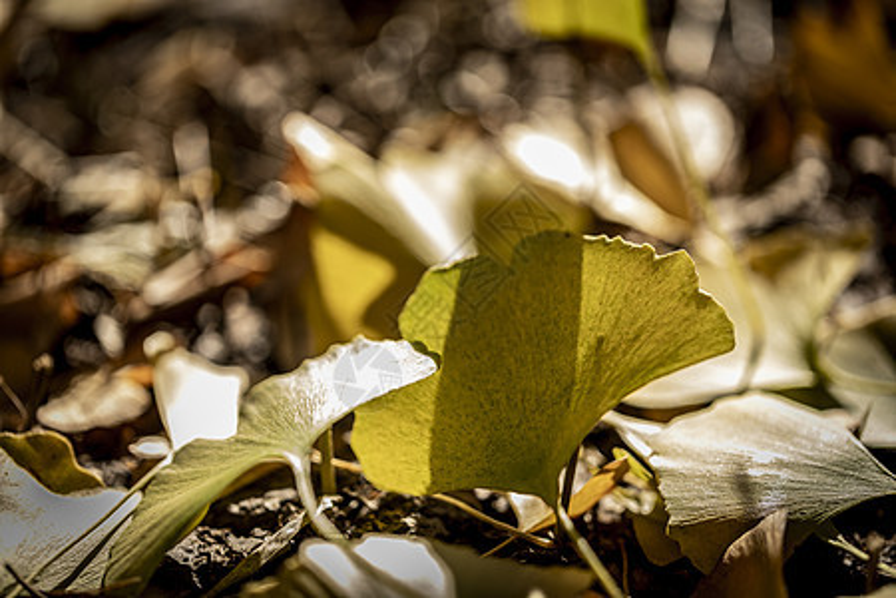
Question: Straight-line distance, the curled leaf seen at (261, 441) to the twig seen at (494, 521)? (Unit: m)
Answer: 0.038

Question: From the camera, how far is the twig seen at (494, 521)? (Unit: m)
Answer: 0.214

Question: How far does the camera sit from the ginkgo leaf seen at (532, 359)? (Unit: m)
Answer: 0.207

Question: Find the depth of the curled leaf seen at (261, 441). (Unit: m)
Answer: 0.205

